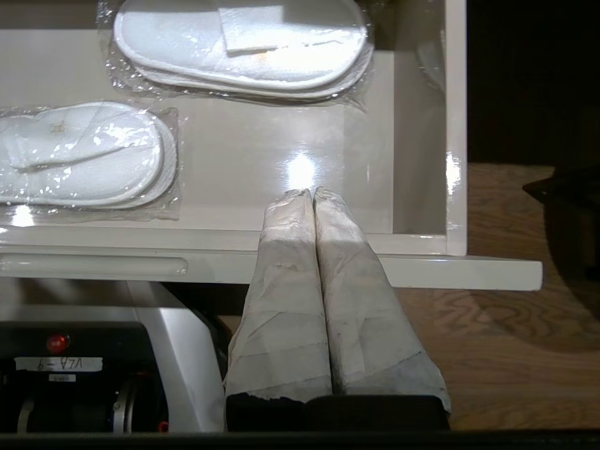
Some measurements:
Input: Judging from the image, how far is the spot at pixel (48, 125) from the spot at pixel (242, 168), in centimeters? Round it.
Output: 20cm
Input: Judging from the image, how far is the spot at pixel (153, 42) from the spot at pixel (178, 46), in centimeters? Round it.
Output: 3cm
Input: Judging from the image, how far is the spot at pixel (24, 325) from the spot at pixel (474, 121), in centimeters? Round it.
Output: 90cm
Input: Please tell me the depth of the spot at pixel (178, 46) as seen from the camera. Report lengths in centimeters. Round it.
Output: 42cm
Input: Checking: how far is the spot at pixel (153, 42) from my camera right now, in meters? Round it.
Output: 0.42m
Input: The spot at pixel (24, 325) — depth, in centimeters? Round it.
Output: 56cm
